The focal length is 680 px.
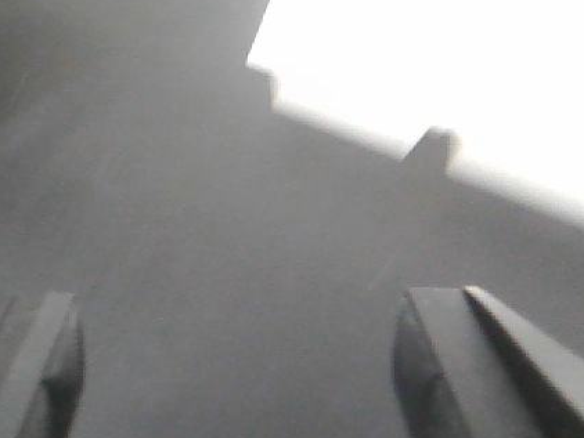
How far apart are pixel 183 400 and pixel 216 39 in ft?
1.32

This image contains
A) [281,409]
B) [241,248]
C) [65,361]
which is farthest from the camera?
[241,248]

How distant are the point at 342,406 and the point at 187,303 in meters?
0.11

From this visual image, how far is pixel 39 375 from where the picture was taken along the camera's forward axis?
0.300 feet

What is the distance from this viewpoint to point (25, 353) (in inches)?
3.72

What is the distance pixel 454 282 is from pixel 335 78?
0.17 m

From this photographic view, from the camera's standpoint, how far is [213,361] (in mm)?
403

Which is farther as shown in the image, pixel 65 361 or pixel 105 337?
pixel 105 337

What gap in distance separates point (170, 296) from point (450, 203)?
0.21 meters

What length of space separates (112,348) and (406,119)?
0.841 ft

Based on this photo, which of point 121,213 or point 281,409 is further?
point 121,213

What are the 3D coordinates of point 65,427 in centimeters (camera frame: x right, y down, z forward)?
(-3.3, 3.1, 10.2)

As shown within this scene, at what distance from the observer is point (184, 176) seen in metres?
0.52

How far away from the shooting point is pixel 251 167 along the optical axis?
527 millimetres

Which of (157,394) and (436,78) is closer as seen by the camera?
(157,394)

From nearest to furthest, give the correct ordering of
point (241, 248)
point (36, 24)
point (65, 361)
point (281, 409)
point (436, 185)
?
point (65, 361) → point (281, 409) → point (241, 248) → point (436, 185) → point (36, 24)

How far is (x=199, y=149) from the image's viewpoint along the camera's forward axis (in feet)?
1.77

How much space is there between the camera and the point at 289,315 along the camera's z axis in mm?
426

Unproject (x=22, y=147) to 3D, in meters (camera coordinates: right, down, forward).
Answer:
(-0.217, -0.058, 0.536)

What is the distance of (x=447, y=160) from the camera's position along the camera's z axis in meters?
0.52

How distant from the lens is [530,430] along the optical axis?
8.7cm

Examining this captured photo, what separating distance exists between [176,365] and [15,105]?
30.8cm

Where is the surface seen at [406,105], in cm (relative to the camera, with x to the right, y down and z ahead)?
(8.1, -8.1, 49.0)
